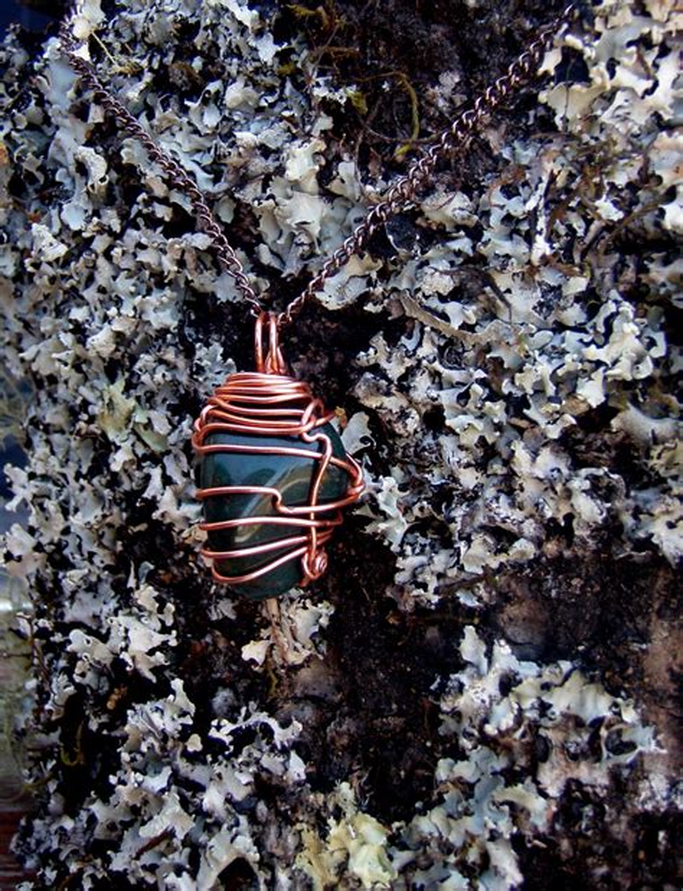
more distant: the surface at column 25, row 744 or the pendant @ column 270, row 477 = the surface at column 25, row 744
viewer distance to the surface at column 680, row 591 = 20.4 centimeters
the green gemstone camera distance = 20.3 centimeters
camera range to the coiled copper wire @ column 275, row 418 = 20.4 centimeters
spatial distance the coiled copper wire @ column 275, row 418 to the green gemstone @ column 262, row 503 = 1.2 centimeters
